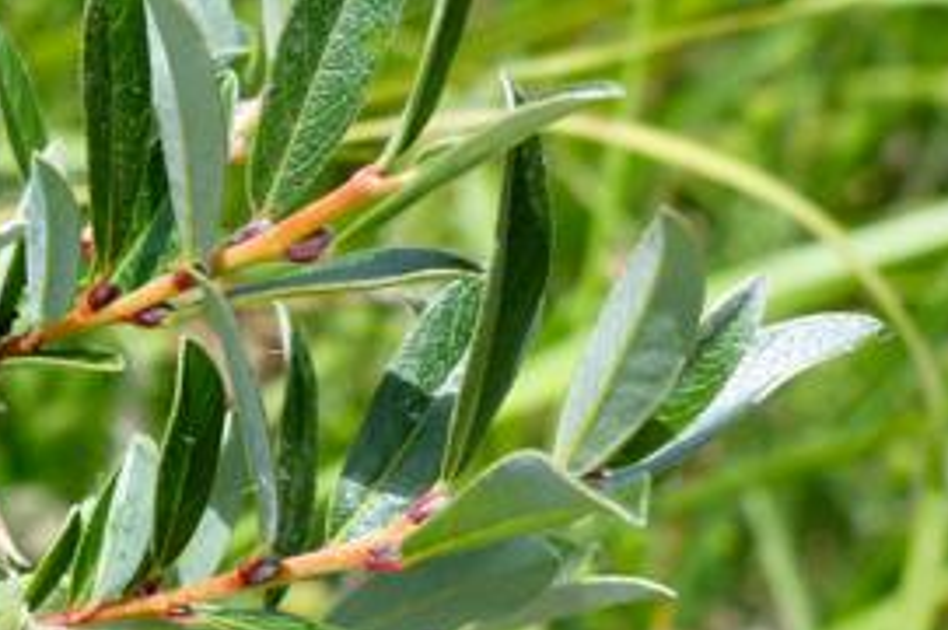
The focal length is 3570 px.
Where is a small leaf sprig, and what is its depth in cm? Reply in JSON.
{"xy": [1, 302], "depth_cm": 23.0}
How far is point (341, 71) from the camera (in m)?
0.22
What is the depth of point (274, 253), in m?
0.22
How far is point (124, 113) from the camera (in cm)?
22.3
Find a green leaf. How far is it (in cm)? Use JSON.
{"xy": [341, 29], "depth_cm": 21.8}
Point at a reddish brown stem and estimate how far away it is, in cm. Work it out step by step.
Position in the image: (264, 575)
Endpoints: (50, 624), (439, 505)
Span in the image = sqrt((439 - 50)^2 + (624 - 505)^2) = 407 px
Real span ≈ 2.5 cm
Depth = focal length * real span / span in the image = 3570 * 2.5 / 407 = 21.9 cm
